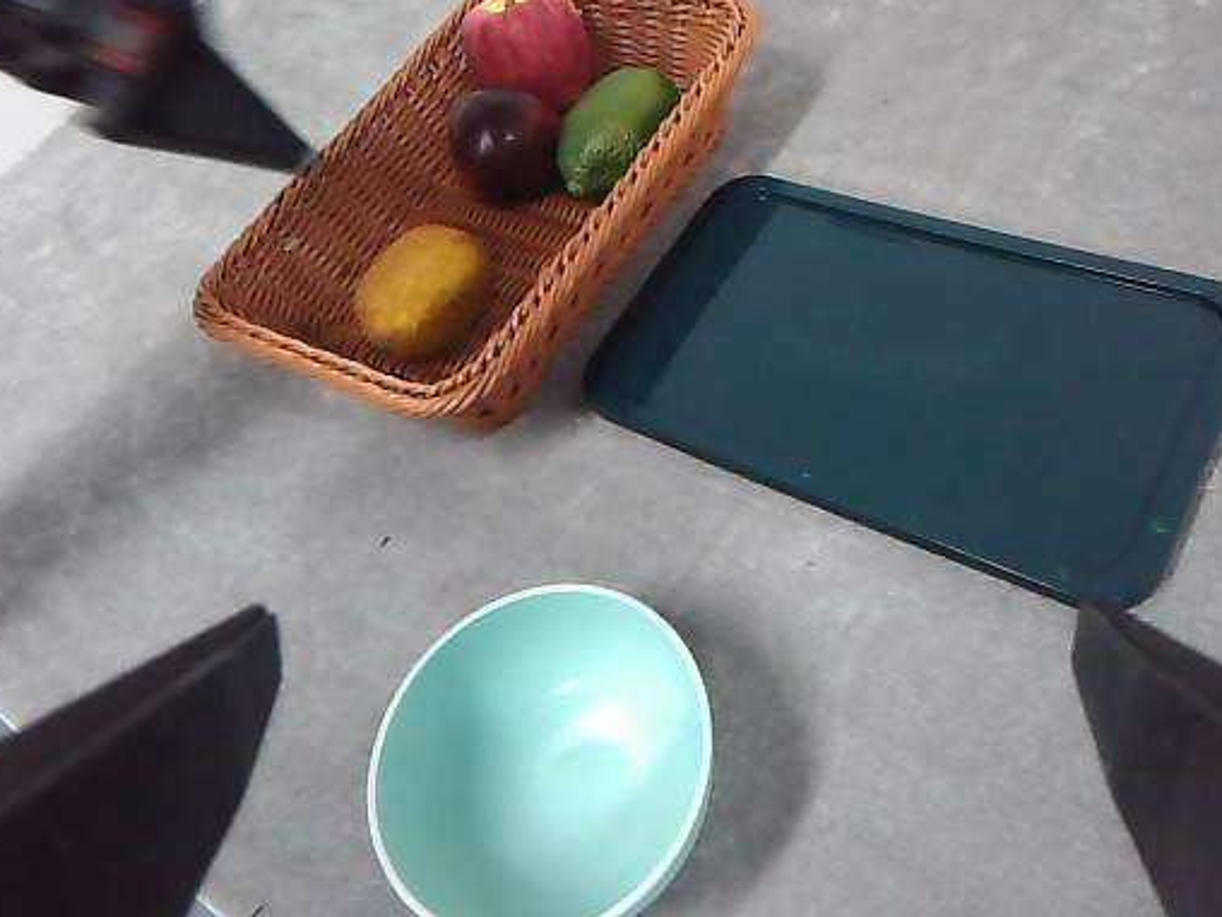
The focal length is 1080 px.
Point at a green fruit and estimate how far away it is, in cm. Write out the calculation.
Location: (621, 109)
Endpoints: (565, 183), (649, 71)
Size in pixels = √((649 - 565)² + (183 - 71)²) = 140 px
Physical size ≈ 7.3 cm
Depth = focal length × physical size / size in pixels = 1080 × 7.3 / 140 = 56.3 cm
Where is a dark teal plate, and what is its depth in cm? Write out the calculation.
Location: (1011, 403)
Endpoints: (666, 260), (1205, 465)
Size in pixels = √((1205 - 666)² + (465 - 260)²) = 577 px
Physical size ≈ 26.5 cm
Depth = focal length × physical size / size in pixels = 1080 × 26.5 / 577 = 49.6 cm
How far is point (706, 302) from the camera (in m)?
0.531
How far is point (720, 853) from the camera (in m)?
0.384
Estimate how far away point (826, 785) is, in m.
0.387
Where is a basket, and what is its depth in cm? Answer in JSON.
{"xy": [275, 297], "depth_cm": 56.2}
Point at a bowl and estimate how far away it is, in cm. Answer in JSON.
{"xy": [542, 747], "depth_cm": 41.2}
